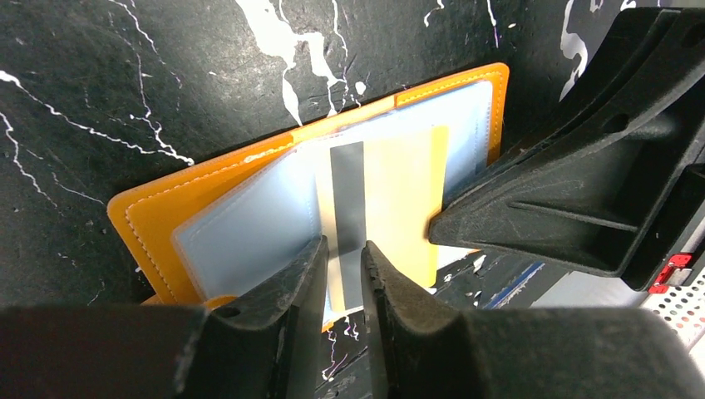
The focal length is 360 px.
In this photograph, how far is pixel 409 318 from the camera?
6.9 cm

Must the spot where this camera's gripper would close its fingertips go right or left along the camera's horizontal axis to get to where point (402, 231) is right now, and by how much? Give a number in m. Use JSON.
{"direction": "right", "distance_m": 0.028}

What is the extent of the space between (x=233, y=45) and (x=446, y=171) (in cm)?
10.2

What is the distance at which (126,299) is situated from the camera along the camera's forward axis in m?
0.118

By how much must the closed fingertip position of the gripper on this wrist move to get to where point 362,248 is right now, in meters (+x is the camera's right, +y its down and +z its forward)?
(0.009, 0.002, 0.009)

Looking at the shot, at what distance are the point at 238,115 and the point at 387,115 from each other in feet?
0.179

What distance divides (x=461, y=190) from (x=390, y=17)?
0.256 ft

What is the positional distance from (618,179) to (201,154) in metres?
0.158

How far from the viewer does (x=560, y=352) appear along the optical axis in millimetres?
31

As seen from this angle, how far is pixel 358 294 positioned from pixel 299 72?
10.6 cm

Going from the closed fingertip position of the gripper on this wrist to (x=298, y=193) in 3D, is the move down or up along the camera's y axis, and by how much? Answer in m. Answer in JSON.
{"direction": "up", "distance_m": 0.021}

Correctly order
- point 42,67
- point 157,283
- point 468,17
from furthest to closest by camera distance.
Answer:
1. point 468,17
2. point 157,283
3. point 42,67

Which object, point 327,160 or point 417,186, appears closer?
point 327,160

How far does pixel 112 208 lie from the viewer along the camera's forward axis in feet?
0.321

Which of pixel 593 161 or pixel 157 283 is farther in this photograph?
pixel 593 161

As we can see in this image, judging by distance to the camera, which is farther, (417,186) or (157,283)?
(417,186)

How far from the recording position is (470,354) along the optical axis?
33mm

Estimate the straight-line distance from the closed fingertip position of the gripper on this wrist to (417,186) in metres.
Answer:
0.041

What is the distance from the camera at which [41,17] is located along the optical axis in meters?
0.077

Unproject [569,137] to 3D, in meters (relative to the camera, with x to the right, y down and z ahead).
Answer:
(0.086, -0.025, 0.138)

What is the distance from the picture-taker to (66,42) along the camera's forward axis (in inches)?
3.20

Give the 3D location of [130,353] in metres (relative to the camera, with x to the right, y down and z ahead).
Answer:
(-0.019, 0.013, 0.031)

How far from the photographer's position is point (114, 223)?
3.92 inches

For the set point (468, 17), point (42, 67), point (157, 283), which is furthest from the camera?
point (468, 17)

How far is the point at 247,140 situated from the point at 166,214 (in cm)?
3.3

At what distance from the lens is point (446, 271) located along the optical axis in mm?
220

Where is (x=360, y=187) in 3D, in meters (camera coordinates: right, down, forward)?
(0.006, -0.006, 0.144)
